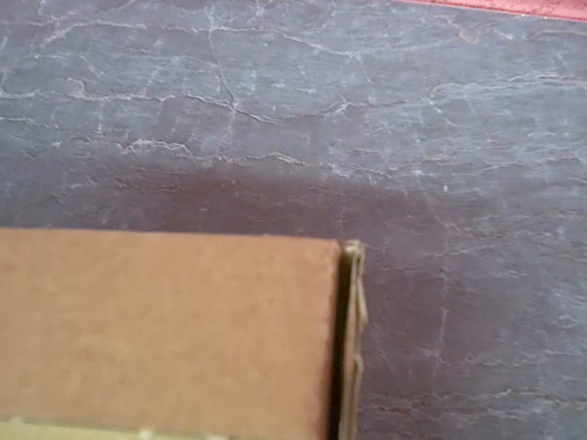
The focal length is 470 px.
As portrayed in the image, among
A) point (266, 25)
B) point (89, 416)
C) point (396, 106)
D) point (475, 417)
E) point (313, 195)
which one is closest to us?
point (89, 416)

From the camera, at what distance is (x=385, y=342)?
20.9 centimetres

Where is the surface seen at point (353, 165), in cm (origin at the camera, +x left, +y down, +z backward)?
(-3.5, -2.9, -26.6)

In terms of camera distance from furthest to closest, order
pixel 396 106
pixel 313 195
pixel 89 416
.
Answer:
pixel 396 106 → pixel 313 195 → pixel 89 416

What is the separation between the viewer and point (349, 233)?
24.2 centimetres

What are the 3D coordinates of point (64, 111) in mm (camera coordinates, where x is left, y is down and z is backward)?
(150, -67, -319)

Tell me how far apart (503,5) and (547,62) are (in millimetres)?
79

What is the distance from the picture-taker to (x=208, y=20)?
1.163 ft

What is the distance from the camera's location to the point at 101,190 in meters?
0.278

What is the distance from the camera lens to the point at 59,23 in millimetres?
374

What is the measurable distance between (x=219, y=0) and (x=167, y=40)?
0.177 feet

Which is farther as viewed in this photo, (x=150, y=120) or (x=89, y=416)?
(x=150, y=120)

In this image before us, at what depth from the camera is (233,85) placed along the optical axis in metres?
0.314

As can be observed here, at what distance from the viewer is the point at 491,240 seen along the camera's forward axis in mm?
230

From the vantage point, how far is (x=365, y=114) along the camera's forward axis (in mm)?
286

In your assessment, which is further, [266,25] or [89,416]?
[266,25]

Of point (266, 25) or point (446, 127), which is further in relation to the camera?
point (266, 25)

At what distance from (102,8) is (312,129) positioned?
213 millimetres

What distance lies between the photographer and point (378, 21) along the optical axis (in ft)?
1.087

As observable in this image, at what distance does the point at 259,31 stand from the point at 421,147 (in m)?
0.151

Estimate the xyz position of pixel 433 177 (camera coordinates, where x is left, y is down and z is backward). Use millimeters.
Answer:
(-78, -22, -255)

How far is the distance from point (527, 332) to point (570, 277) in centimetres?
3.6

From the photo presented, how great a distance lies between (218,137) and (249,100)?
0.034m
